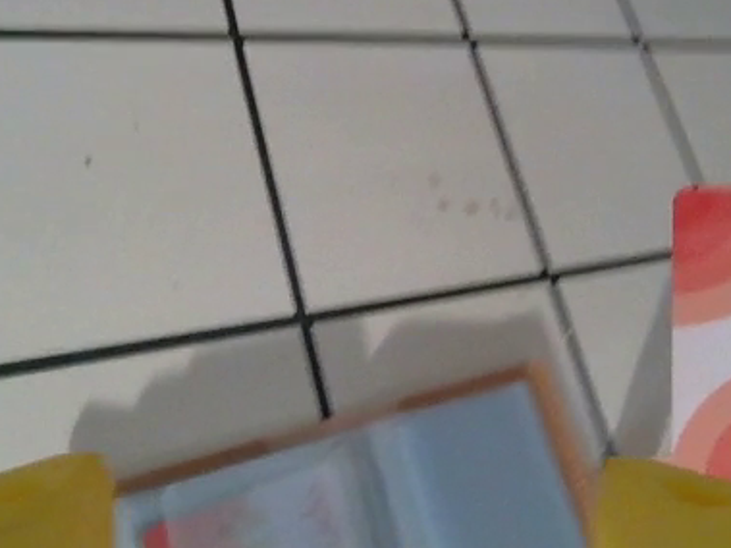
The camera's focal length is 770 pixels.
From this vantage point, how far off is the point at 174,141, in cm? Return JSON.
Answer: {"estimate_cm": 23.3}
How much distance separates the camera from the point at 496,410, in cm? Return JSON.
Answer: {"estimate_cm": 25.1}
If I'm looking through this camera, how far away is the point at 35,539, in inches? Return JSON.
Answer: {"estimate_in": 2.9}
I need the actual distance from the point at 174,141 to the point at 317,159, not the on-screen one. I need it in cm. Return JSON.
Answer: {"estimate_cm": 4.8}
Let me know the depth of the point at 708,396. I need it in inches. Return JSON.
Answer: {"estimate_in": 5.9}
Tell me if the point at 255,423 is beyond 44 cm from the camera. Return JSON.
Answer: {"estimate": false}
